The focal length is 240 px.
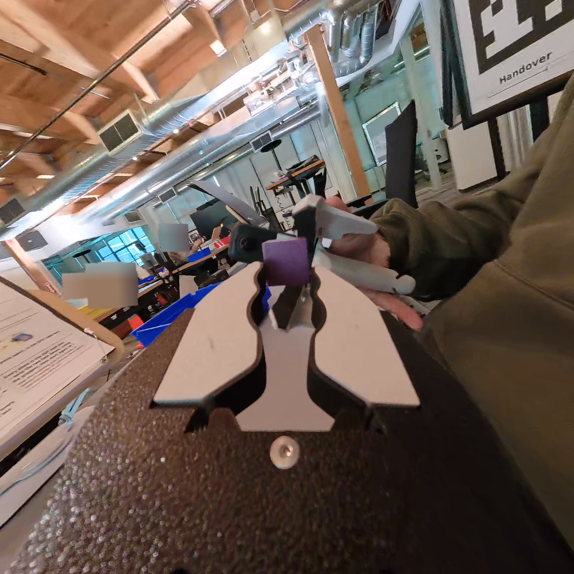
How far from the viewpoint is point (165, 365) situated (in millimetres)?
71

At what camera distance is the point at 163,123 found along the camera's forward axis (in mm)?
3437

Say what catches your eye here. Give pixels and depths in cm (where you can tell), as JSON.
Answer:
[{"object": "blue bin", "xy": [174, 317]}, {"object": "olive sleeve", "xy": [466, 230], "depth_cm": 29.4}, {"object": "black-and-white marker board", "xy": [512, 46], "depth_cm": 44.0}, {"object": "purple cube", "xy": [287, 262], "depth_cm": 13.3}, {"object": "instruction sheet", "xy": [37, 357], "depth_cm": 41.6}]

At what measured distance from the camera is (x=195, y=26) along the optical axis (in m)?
2.746

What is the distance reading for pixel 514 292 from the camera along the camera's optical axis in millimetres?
175

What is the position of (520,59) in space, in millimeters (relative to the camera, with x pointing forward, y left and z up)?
(439, -427, 415)

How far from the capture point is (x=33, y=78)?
9.492ft

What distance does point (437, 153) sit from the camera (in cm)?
478.9

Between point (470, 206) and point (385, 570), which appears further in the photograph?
point (470, 206)

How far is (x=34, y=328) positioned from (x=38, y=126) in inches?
176.41

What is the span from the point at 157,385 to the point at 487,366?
21.3 centimetres

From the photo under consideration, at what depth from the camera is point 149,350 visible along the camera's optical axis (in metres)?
0.076

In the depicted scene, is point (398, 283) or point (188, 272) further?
point (188, 272)

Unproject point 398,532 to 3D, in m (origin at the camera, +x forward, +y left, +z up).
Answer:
(0.039, -0.018, -0.040)

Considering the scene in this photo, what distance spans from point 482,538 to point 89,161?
5153mm

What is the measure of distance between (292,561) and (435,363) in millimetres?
59

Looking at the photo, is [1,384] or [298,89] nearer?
[1,384]

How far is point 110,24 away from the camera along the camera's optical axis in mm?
2699
